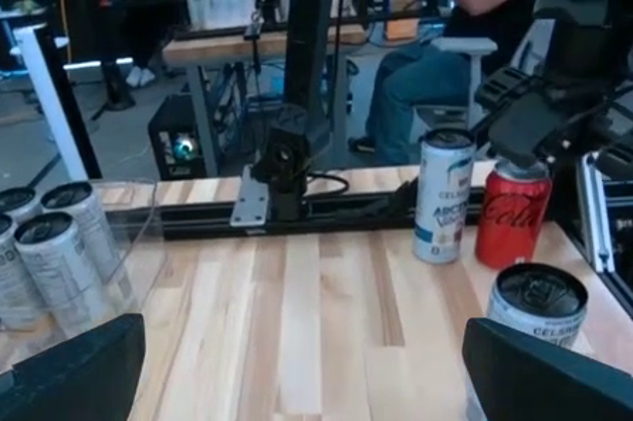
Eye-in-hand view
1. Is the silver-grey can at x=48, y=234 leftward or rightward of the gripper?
It's left for the silver-grey can at x=48, y=234.
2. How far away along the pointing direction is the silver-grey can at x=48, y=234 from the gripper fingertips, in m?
0.309 metres forward.
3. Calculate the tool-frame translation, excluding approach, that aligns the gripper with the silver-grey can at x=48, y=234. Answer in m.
Go 0.212 metres left and 0.068 metres down.
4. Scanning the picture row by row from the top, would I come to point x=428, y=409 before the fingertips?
No.
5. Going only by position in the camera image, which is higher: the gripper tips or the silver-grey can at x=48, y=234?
In the camera image, the silver-grey can at x=48, y=234 appears higher than the gripper tips.
